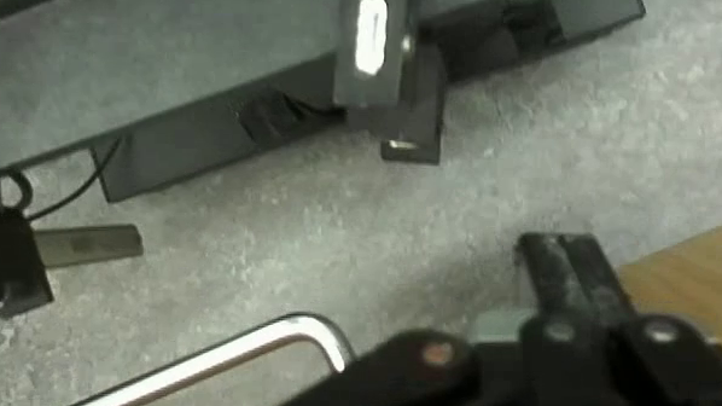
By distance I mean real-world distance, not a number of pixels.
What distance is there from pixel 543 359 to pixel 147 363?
3.285 feet

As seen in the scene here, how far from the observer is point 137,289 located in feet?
3.503

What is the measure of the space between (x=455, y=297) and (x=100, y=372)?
43.4cm

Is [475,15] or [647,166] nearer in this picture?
[475,15]

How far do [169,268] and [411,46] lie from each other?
2.889 feet

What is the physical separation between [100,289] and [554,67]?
59.4 cm

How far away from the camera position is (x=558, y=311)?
0.134 meters

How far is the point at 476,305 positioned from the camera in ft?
3.292

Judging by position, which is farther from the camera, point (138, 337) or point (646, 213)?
point (138, 337)

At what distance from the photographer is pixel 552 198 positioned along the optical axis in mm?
987

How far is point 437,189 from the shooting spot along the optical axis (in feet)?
3.307

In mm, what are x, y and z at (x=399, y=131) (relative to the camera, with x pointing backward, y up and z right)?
(-237, 19, 10)

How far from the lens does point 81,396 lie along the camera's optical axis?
1.080 metres

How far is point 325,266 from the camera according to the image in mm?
1030

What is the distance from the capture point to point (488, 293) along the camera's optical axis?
1.001 m

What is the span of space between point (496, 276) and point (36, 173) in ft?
1.834

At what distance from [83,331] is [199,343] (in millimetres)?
145

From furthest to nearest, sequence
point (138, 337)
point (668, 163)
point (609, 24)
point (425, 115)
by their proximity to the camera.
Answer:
1. point (138, 337)
2. point (668, 163)
3. point (609, 24)
4. point (425, 115)

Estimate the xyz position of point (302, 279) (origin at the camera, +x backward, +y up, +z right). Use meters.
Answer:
(-1.035, -0.089, -0.067)

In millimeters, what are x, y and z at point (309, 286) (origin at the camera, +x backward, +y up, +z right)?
(-1034, -97, -59)

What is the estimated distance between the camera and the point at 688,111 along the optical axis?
3.155 ft

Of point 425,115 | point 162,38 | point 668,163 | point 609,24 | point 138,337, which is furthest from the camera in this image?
point 138,337
